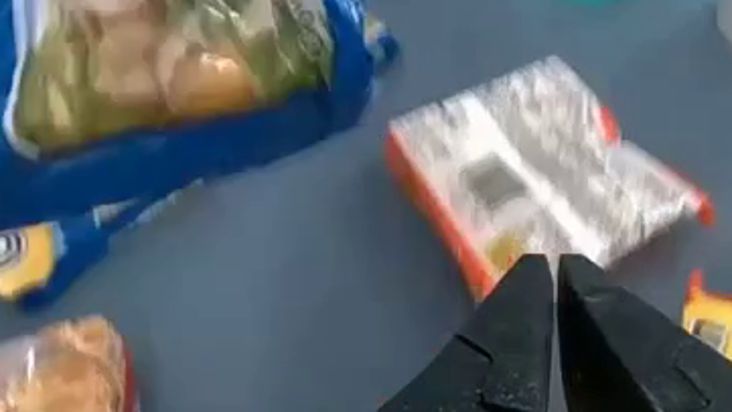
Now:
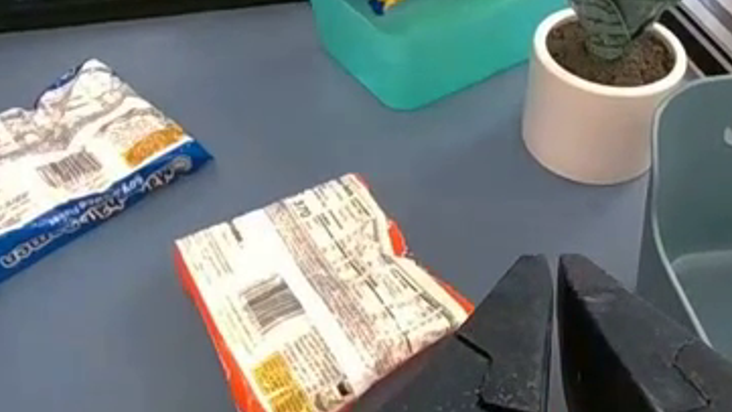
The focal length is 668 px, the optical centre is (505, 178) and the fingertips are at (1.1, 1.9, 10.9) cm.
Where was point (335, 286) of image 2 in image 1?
[558, 167]
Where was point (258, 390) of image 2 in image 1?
[492, 268]
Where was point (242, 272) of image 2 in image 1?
[461, 153]
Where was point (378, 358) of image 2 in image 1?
[614, 237]
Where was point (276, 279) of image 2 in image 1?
[497, 159]
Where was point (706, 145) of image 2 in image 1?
out of view
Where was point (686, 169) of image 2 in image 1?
out of view
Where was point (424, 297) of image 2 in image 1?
[652, 179]
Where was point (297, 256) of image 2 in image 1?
[513, 138]
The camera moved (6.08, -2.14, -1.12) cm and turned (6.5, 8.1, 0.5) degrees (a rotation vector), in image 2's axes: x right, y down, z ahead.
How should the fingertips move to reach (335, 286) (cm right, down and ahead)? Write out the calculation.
Same point in image 1: (558, 167)
Lens distortion: small
With the camera's turn undone = (558, 167) rotated by (-6.5, -8.1, -0.5) degrees = (464, 243)
Shift in x = 464 − 335 = 129 px
Pixels from centre = 464 − 505 = -41 px
Depth = (focal length × move right − pixels from centre × move ahead) ÷ shift = (668 × 6.08 − (-41) × (-1.12)) ÷ 129 = (4061.44 − 45.92) ÷ 129 = 4015.52 ÷ 129 = 31.1 cm
Right of the camera = (x − centre x) × depth ÷ focal length = (335 − 505) × 31.1 ÷ 668 = -7.9 cm
Down from the camera = (y − centre y) × depth ÷ focal length = (286 − 178) × 31.1 ÷ 668 = 5.0 cm
Offset = (right, down, depth) − fingertips = (-7.9, 5.0, 31.1) − (1.1, 1.9, 10.9) = (-9.0, 3.1, 20.2) cm
If I closed now, would that point be between the fingertips? no
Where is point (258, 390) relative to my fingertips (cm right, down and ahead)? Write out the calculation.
Same point in image 1: (492, 268)
Lens distortion: small
With the camera's turn undone = (492, 268) rotated by (-6.5, -8.1, -0.5) degrees = (396, 349)
Shift in x = 396 − 258 = 138 px
Pixels from centre = 396 − 505 = -109 px
Depth = (focal length × move right − pixels from centre × move ahead) ÷ shift = (668 × 6.08 − (-109) × (-1.12)) ÷ 138 = (4061.44 − 122.08) ÷ 138 = 3939.36 ÷ 138 = 28.5 cm
Right of the camera ≈ -10.7 cm
Down from the camera ≈ 9.2 cm
Offset = (right, down, depth) − fingertips = (-10.7, 9.2, 28.5) − (1.1, 1.9, 10.9) = (-11.8, 7.3, 17.6) cm
If I closed now, would that point be between the fingertips? no
